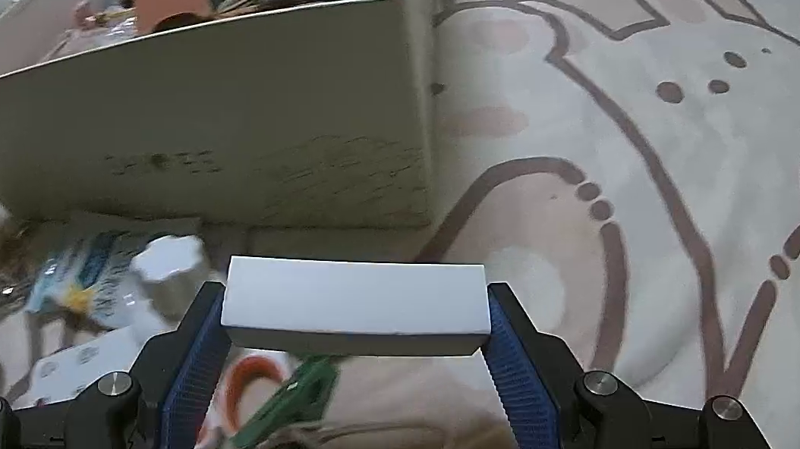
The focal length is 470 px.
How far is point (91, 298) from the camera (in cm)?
19.7
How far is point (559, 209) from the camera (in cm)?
20.4
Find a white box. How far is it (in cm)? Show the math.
Location: (287, 305)
Edges: (354, 354), (358, 262)
Size in the image = sqrt((358 - 354)**2 + (354 - 262)**2) = 92 px
Actual size ~ 2.2 cm
Distance from the camera = focal length * actual size / size in the image = 470 * 2.2 / 92 = 11.2 cm
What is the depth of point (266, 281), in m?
0.107
